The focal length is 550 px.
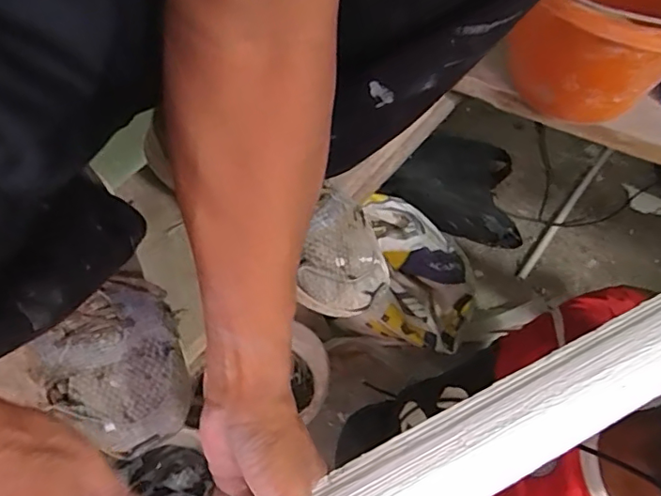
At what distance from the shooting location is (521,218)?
4.888 ft

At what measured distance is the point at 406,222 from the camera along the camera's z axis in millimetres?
1172

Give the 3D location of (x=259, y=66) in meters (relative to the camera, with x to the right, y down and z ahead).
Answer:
(-0.034, -0.089, 0.282)

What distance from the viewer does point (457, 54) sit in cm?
32.8

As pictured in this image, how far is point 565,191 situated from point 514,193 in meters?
0.134

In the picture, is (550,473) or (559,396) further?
(550,473)

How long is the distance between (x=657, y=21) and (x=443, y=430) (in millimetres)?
357

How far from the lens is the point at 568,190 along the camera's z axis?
1488 millimetres

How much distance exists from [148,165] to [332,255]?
0.232 meters

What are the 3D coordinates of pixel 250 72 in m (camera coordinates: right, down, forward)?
(-0.039, -0.086, 0.284)

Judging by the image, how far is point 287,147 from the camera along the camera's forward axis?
1.004 feet

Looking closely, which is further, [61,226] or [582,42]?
[582,42]

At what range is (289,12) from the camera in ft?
0.868

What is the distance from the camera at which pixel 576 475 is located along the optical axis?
56.7cm

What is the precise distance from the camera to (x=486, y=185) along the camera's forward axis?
1.495 meters

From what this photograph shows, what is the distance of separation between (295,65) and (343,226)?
0.234 metres

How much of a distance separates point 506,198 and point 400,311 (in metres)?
0.571

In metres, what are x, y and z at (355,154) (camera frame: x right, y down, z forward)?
(0.020, -0.067, 0.407)

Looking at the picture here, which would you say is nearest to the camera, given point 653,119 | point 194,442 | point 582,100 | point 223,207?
point 223,207

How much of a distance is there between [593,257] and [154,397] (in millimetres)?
1281

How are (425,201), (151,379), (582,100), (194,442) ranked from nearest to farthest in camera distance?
1. (151,379)
2. (582,100)
3. (194,442)
4. (425,201)

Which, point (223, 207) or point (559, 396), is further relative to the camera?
point (559, 396)

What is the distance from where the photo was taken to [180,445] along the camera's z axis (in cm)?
110.5
